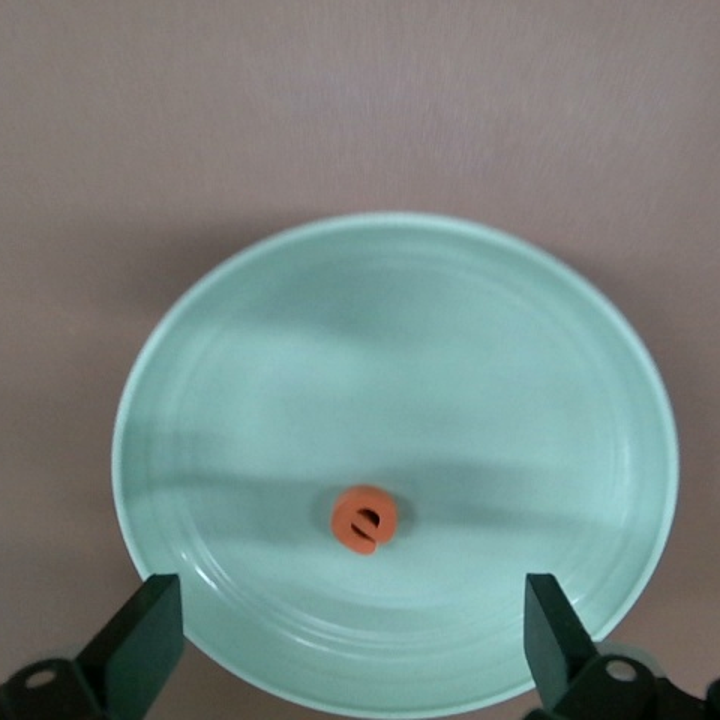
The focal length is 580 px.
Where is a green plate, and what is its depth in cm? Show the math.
Position in the image: (209, 362)
Endpoints: (111, 466), (678, 466)
Apparent size = 678 - 111 = 567 px
Physical size ≈ 19.5 cm
Depth = focal length · physical size / apparent size = 580 · 19.5 / 567 = 19.9 cm
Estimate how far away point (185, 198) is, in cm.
20.0
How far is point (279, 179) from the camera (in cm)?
19.8
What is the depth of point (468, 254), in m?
0.189
